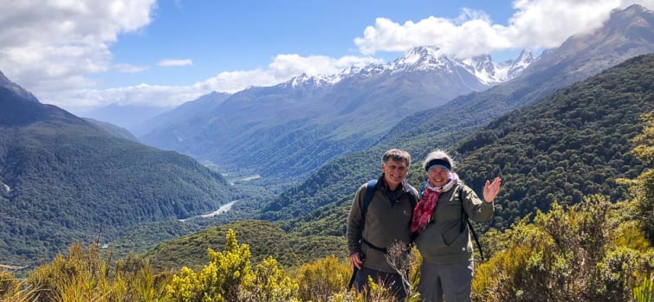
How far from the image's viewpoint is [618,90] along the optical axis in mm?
79375

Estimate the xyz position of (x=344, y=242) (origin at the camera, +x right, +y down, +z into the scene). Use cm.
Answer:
(249, 1318, 5472)

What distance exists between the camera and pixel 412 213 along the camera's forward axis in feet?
13.6

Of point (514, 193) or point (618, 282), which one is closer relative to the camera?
point (618, 282)

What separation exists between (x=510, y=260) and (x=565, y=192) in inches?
2317

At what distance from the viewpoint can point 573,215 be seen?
179 inches

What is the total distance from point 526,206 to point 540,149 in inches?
877

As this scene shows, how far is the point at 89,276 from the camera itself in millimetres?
3398

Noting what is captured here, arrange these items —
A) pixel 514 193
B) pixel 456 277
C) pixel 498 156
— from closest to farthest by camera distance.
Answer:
1. pixel 456 277
2. pixel 514 193
3. pixel 498 156

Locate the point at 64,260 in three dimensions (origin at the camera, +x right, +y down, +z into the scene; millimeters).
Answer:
(-3330, 1385, 4836)

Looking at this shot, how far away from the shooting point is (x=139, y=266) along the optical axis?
4223 mm

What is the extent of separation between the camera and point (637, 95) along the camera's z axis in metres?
72.6

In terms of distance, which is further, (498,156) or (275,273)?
(498,156)

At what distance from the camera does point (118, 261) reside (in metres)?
4.09

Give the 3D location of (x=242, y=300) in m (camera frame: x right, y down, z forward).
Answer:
(-0.67, 1.19, 3.02)

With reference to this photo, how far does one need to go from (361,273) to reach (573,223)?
2436mm

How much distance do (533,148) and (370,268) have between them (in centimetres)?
7964

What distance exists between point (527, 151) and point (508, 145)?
21.2 feet

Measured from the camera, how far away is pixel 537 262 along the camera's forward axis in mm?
3748

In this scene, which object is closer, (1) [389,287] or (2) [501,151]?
(1) [389,287]

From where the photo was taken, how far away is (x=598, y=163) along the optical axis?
5712 cm

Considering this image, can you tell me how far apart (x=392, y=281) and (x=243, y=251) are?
5.69 ft

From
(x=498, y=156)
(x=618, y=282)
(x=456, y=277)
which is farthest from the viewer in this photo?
(x=498, y=156)
